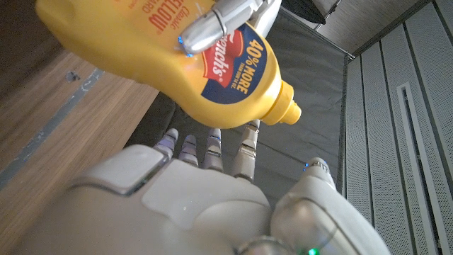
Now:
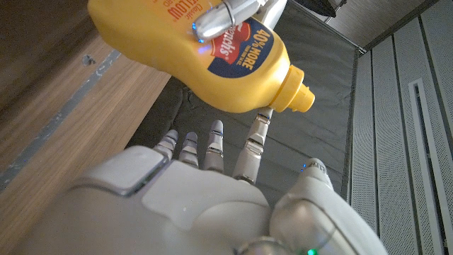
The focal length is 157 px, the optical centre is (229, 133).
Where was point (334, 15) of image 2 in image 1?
[324, 23]
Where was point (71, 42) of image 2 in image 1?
[53, 60]
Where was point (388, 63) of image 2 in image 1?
[377, 68]
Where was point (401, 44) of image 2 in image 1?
[388, 49]
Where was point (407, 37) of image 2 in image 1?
[393, 42]
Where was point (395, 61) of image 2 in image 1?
[383, 66]
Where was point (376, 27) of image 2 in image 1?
[364, 34]
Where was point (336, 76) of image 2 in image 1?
[327, 81]
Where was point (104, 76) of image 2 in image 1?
[90, 91]
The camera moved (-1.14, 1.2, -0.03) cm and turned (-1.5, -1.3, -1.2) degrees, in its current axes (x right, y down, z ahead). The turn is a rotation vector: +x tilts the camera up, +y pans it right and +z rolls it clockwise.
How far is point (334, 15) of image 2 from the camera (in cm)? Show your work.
In image 1: (324, 23)
Lens distortion: small, but non-square pixels can throw off triangulation
Depth ~ 144.3 cm
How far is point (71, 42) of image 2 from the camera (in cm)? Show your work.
In image 1: (53, 60)
Lens distortion: small, but non-square pixels can throw off triangulation
Depth ~ 18.5 cm
